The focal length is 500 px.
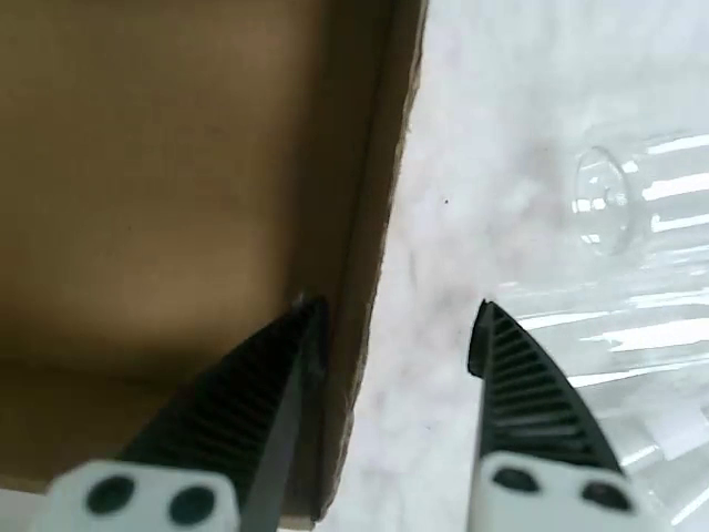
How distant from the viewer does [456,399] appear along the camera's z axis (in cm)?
18.3

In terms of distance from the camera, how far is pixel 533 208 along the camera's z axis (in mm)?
166

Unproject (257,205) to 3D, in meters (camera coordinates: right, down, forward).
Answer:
(-0.036, -0.021, 0.172)

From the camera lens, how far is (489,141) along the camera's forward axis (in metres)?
0.16

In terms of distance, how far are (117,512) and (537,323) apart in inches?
5.60

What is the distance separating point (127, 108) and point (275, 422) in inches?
4.91

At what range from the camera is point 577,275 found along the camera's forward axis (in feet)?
0.56

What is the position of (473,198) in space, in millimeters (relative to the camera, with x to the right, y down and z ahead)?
(36, -22, 166)

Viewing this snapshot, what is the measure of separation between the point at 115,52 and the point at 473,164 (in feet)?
0.40

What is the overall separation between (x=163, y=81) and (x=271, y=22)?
4.0 centimetres

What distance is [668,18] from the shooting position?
0.511 feet

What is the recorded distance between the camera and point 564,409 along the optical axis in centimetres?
9.2

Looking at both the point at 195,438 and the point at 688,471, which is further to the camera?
the point at 688,471

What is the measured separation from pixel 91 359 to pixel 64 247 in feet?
0.13

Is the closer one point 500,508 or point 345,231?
point 500,508

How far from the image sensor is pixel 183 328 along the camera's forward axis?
0.18 meters

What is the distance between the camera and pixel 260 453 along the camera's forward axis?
0.09 meters

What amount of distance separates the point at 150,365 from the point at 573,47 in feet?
0.58

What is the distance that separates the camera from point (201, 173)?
170mm

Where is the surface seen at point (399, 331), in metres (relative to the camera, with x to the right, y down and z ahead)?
(0.013, 0.023, 0.179)
